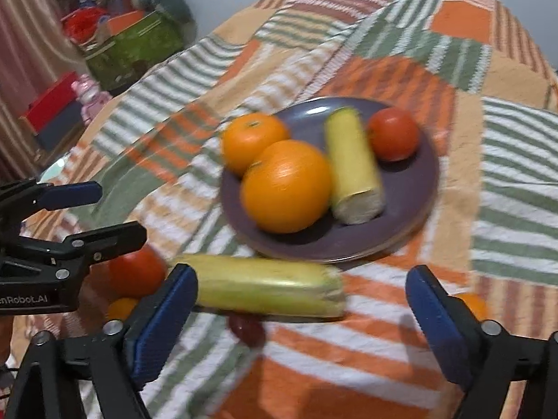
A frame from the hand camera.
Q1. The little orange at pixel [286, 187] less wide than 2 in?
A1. no

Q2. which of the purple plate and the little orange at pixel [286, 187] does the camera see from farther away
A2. purple plate

